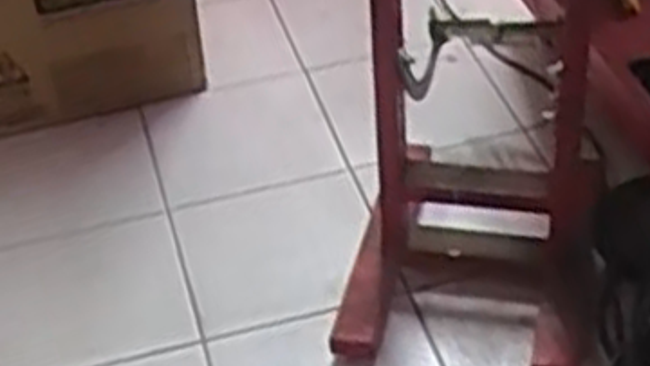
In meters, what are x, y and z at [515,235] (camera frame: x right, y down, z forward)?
(0.185, 0.051, 1.209)

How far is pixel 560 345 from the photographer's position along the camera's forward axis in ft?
3.715

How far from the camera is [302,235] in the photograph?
127.9 cm

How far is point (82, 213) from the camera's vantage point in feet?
4.441

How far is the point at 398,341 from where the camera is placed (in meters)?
1.185

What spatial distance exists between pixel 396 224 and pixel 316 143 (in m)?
0.215

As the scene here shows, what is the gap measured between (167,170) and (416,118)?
0.335 metres

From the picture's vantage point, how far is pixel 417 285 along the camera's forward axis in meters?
1.233

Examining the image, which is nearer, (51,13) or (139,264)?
(139,264)

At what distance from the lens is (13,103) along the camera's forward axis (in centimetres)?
148.5

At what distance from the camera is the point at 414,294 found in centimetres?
121.9

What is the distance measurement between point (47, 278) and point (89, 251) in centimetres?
5.4

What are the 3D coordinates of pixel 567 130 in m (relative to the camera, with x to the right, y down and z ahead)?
(0.214, -0.046, 1.095)

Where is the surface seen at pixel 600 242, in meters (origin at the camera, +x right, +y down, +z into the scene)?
(0.278, 0.060, 1.256)

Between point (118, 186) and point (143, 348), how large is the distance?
268mm

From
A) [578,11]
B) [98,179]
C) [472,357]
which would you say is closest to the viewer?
[578,11]

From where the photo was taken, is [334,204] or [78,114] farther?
[78,114]

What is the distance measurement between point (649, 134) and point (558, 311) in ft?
0.611

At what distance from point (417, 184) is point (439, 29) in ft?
0.682

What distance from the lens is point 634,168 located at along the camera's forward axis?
1.304m

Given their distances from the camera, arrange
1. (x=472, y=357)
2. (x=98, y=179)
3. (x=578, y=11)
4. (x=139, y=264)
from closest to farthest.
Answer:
(x=578, y=11) → (x=472, y=357) → (x=139, y=264) → (x=98, y=179)

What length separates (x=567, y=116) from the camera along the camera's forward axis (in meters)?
1.079

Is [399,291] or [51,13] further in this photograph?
[51,13]
